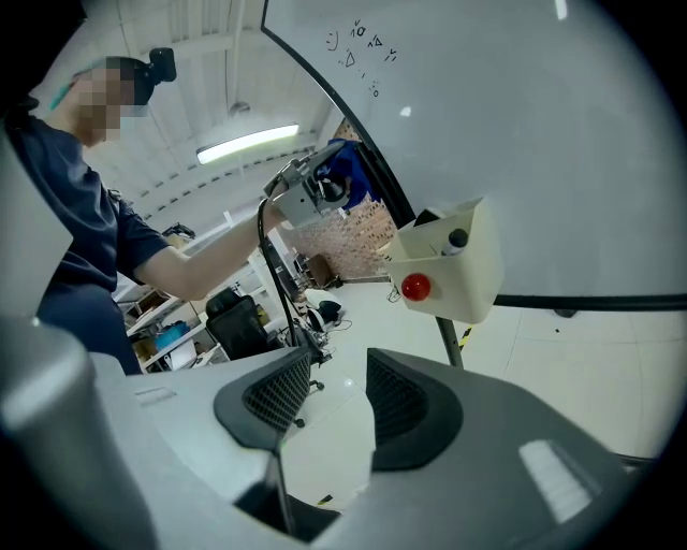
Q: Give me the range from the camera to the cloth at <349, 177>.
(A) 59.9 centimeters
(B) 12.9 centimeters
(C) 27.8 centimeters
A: (C)
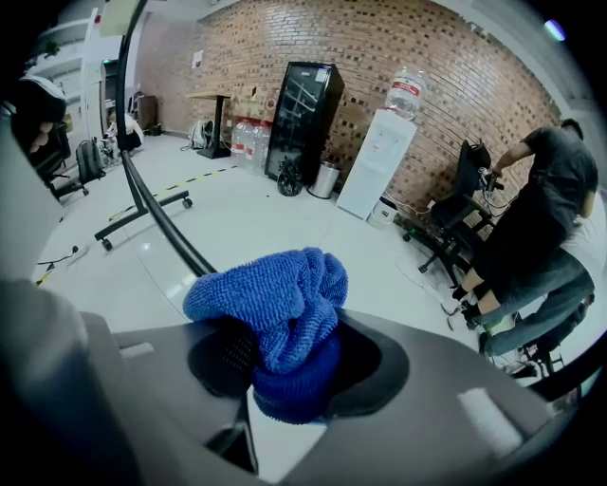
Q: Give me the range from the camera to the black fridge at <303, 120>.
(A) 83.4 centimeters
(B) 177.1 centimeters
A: (A)
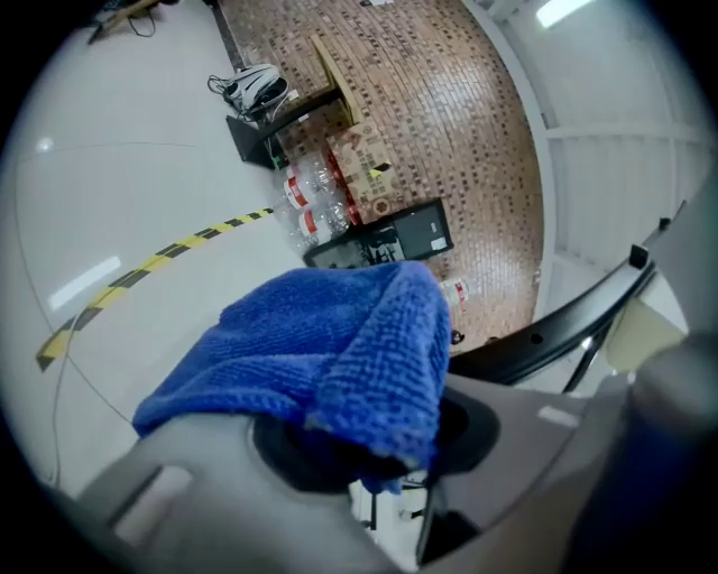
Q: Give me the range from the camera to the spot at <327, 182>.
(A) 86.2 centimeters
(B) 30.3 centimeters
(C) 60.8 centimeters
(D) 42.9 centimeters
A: (A)
